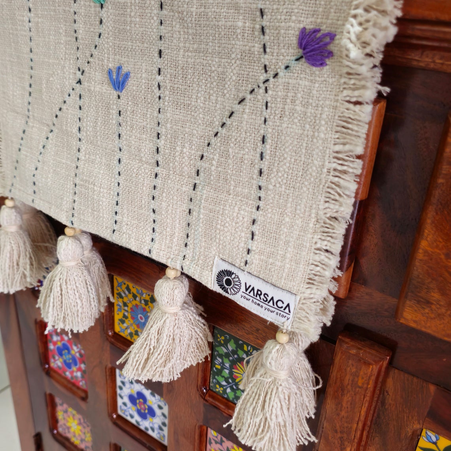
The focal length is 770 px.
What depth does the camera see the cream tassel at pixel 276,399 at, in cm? 51.7 centimetres
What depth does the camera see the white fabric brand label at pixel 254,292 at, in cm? 51.6 centimetres
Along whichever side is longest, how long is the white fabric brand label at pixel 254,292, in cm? 6.2 centimetres
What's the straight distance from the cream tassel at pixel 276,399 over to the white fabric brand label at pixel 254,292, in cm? 7.3 centimetres
